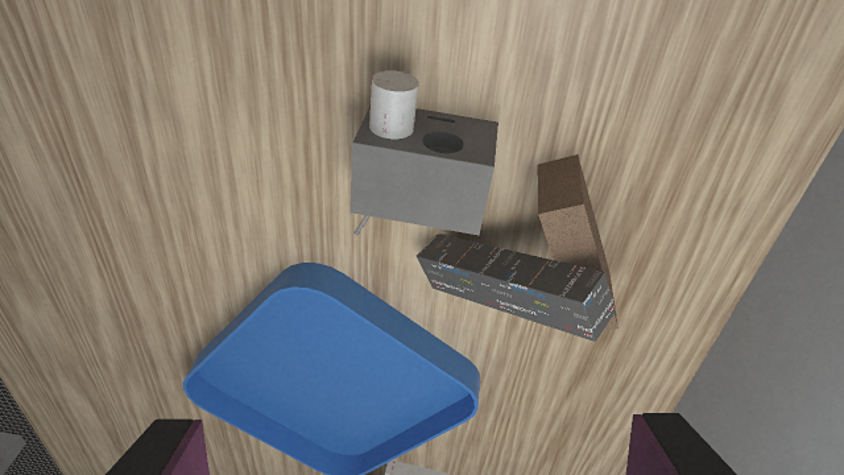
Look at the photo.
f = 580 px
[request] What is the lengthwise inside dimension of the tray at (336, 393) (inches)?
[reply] 11.3in
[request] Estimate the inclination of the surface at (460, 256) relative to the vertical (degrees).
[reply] 0°
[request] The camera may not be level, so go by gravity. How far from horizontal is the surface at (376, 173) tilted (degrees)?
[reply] 0°
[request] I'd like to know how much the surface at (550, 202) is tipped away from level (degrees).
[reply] 90°
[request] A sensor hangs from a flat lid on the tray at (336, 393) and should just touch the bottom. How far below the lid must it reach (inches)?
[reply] 1.3in
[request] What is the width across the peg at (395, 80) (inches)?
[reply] 1.3in
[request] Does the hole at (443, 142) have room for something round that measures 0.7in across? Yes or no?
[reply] Yes
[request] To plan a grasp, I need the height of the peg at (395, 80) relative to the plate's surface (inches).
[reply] 1.5in
